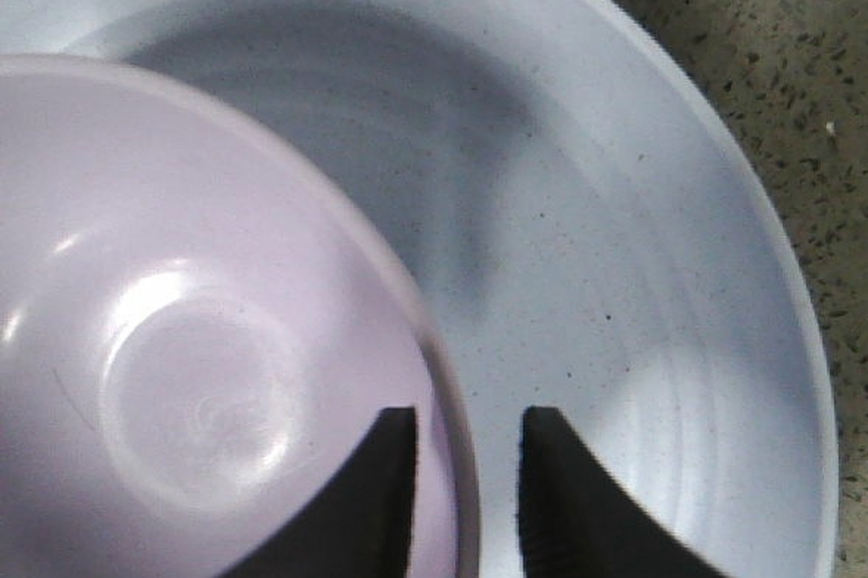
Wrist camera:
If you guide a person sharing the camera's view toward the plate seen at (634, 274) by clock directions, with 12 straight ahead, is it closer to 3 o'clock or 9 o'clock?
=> 3 o'clock
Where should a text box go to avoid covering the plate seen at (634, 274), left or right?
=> Left
